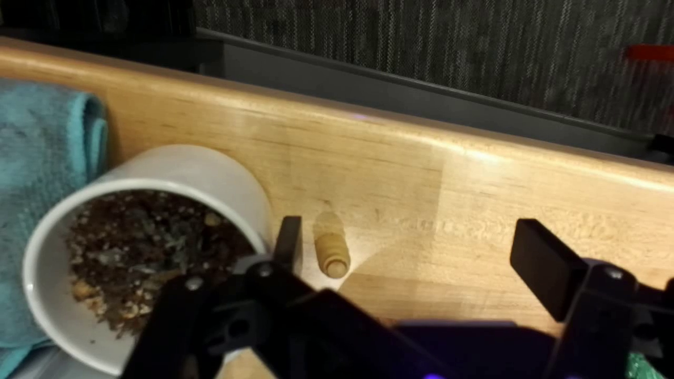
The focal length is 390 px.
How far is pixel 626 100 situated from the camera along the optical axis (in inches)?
41.13

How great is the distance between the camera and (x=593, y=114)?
105.0 centimetres

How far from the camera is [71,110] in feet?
0.479

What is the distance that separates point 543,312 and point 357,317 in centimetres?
18.2

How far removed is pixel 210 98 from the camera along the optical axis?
162 mm

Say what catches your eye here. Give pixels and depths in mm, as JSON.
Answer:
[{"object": "small wooden peg", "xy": [333, 252], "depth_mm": 170}]

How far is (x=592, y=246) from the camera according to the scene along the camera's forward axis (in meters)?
0.210

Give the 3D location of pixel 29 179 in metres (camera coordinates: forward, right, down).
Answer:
(0.149, -0.119, -0.004)

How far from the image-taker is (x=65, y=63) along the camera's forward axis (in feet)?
0.505

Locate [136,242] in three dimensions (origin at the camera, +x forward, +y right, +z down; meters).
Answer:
(0.158, -0.083, 0.021)

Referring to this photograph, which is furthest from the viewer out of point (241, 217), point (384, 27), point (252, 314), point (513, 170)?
point (384, 27)

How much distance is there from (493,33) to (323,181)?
36.66 inches

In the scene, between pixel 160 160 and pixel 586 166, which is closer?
pixel 160 160

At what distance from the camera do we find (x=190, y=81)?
16.4 centimetres

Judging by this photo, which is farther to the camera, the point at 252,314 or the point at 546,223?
the point at 546,223

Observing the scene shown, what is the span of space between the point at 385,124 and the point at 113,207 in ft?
0.391

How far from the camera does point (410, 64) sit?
94.6 cm

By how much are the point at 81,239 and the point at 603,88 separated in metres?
1.221
